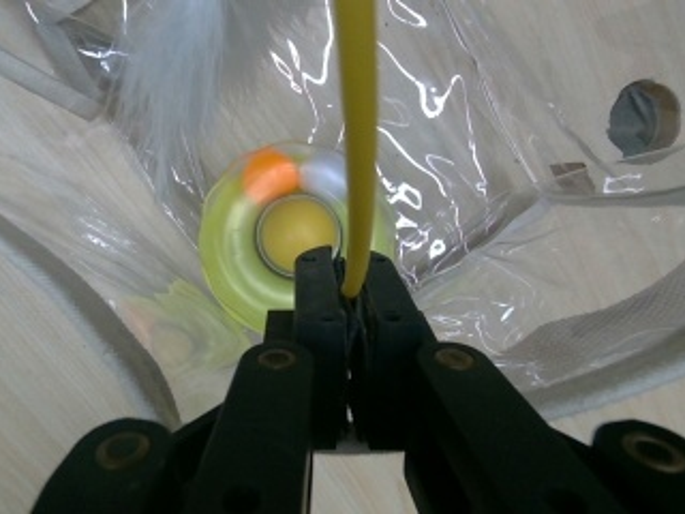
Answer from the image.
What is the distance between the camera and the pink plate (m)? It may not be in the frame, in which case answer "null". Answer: null
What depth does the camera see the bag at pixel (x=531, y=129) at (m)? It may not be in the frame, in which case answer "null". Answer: 0.293 metres
